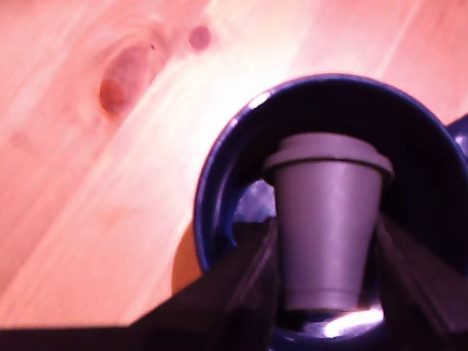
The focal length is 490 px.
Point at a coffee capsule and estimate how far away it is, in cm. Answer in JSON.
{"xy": [326, 222], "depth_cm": 11.5}
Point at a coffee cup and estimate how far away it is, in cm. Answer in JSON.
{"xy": [217, 185], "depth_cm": 14.1}
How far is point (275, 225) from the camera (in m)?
0.125
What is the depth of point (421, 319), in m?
0.088
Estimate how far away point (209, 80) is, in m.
0.237
